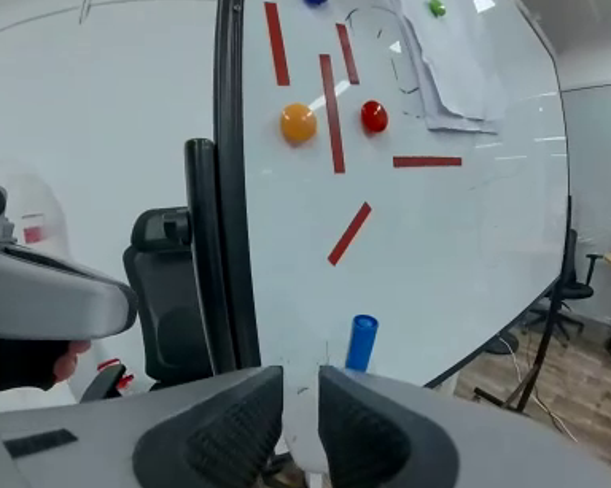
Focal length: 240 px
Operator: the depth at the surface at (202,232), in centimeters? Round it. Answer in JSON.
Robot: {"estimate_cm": 15}
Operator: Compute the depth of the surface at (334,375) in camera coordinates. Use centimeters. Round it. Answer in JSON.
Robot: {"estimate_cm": 9}
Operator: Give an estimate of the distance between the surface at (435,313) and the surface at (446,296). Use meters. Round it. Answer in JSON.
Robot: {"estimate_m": 0.03}
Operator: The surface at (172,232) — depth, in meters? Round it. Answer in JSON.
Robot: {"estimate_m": 0.15}
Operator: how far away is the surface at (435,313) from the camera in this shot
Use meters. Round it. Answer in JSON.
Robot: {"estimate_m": 0.29}
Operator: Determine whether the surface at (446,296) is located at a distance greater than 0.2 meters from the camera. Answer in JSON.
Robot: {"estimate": true}
